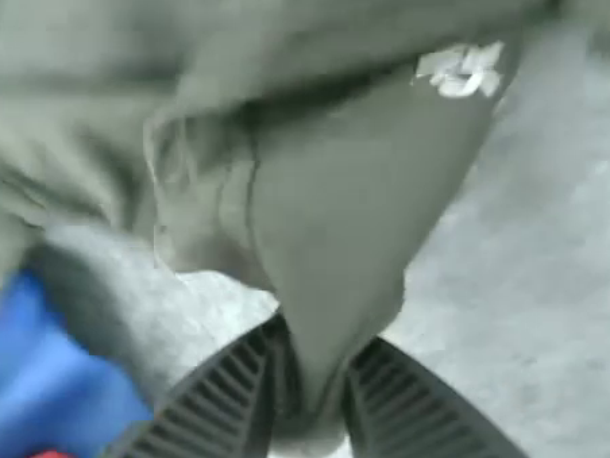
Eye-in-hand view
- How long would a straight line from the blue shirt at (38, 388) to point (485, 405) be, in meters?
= 0.141
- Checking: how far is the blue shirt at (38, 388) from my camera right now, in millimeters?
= 197
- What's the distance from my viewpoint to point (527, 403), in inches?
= 7.5
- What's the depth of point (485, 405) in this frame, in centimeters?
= 19.3
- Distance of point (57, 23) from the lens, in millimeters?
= 181
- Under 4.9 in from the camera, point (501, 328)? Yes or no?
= no
